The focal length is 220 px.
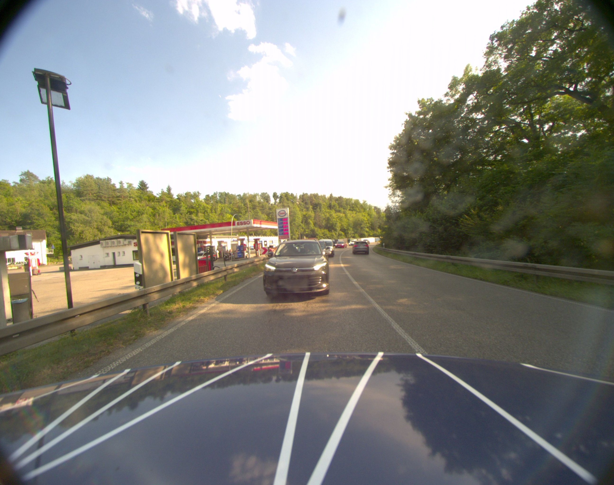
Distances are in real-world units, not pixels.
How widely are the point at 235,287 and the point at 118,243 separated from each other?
3453 centimetres

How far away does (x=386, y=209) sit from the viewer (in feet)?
106

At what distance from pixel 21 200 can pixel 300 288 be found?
110288mm

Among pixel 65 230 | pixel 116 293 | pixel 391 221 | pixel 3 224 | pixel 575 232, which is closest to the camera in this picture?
pixel 575 232

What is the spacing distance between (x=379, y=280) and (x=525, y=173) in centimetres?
1471

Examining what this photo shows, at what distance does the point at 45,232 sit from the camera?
183ft

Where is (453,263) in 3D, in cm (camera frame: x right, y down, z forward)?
(675, 86, 1004)

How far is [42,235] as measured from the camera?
54.6m

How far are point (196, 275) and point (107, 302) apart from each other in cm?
456

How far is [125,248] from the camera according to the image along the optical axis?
31.9 meters

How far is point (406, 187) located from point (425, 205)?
180 inches

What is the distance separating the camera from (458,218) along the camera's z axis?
14.0 metres

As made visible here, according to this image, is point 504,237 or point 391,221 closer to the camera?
point 504,237

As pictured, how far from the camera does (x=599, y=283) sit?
191 inches

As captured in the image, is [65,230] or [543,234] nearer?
[543,234]

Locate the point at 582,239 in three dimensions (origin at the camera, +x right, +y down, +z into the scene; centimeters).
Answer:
(747, -16, 587)

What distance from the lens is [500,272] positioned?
7362 millimetres

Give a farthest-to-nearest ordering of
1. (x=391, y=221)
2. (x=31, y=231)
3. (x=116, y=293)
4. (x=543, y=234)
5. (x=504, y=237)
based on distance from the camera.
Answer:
(x=31, y=231), (x=391, y=221), (x=116, y=293), (x=504, y=237), (x=543, y=234)

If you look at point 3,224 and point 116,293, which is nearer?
point 116,293

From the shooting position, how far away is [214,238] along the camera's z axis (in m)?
44.1

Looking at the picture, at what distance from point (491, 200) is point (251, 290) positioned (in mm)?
16786

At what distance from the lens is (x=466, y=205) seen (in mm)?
14483

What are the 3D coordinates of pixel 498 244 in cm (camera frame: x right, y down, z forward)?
(942, 1, 1071)
